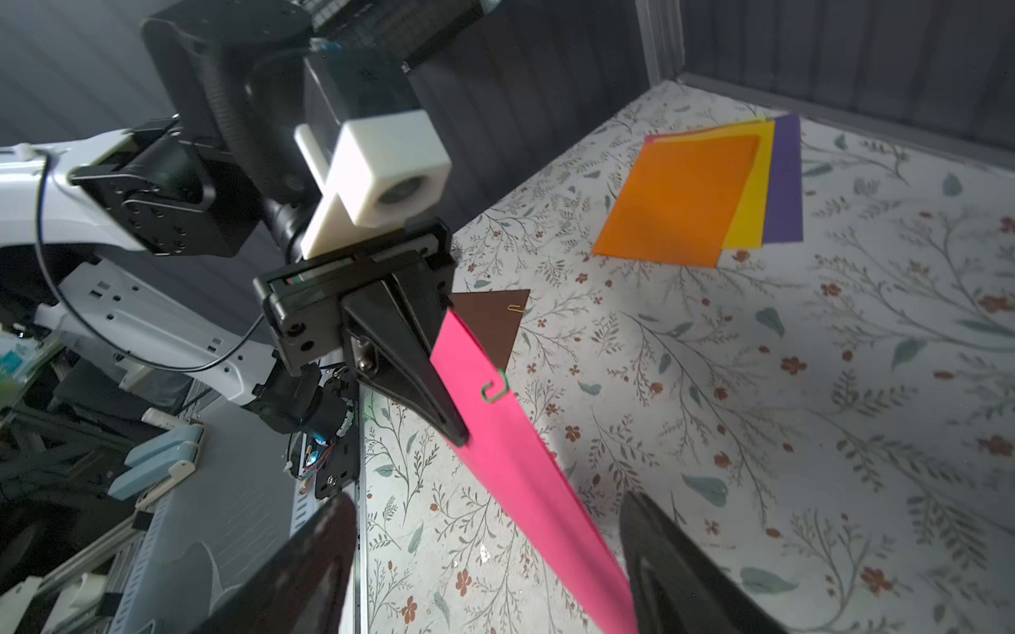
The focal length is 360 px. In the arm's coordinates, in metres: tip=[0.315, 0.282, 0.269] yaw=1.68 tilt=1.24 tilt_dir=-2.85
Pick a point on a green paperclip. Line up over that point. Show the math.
Green paperclip: pixel (491, 399)
Where the gripper would land: (570, 559)
Offset right in the image ≈ -0.008 m
Offset up in the image ≈ 0.040 m
Image right, in the arm's axes = (cos(yaw), sin(yaw)) = (cos(1.68), sin(1.68)) = (-0.109, 0.994)
Image up, in the arm's axes = (-sin(yaw), cos(yaw)) = (-0.994, -0.109)
Move = offset right × image right + offset up × image up = -0.008 × (-0.109, 0.994) + 0.040 × (-0.994, -0.109) = (-0.039, -0.012) m
Goal = tip + move = (0.315, 0.282) + (-0.039, -0.012) = (0.276, 0.270) m
Distance to move = √((-0.039)² + (-0.012)²) = 0.041 m
Lined up before the move (within 0.02 m)? 0.041 ≥ 0.02, so no
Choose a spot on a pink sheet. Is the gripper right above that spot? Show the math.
Pink sheet: pixel (505, 454)
Where the gripper would land: (570, 559)
Offset right in the image ≈ -0.014 m
Offset up in the image ≈ 0.031 m
Image right, in the arm's axes = (cos(yaw), sin(yaw)) = (cos(1.68), sin(1.68)) = (-0.109, 0.994)
Image up, in the arm's axes = (-sin(yaw), cos(yaw)) = (-0.994, -0.109)
Move = offset right × image right + offset up × image up = -0.014 × (-0.109, 0.994) + 0.031 × (-0.994, -0.109) = (-0.029, -0.017) m
Goal = tip + move = (0.315, 0.282) + (-0.029, -0.017) = (0.286, 0.265) m
Distance to move = √((-0.029)² + (-0.017)²) = 0.034 m
Lined up (within 0.02 m)? 0.034 ≥ 0.02, so no
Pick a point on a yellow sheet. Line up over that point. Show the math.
Yellow sheet: pixel (745, 232)
Where the gripper would land: (570, 559)
Offset right in the image ≈ 0.187 m
Offset up in the image ≈ 0.302 m
Image right, in the arm's axes = (cos(yaw), sin(yaw)) = (cos(1.68), sin(1.68)) = (-0.109, 0.994)
Image up, in the arm's axes = (-sin(yaw), cos(yaw)) = (-0.994, -0.109)
Move = offset right × image right + offset up × image up = 0.187 × (-0.109, 0.994) + 0.302 × (-0.994, -0.109) = (-0.321, 0.153) m
Goal = tip + move = (0.315, 0.282) + (-0.321, 0.153) = (-0.006, 0.435) m
Distance to move = √((-0.321)² + 0.153²) = 0.356 m
Lined up before the move (within 0.02 m)? 0.356 ≥ 0.02, so no
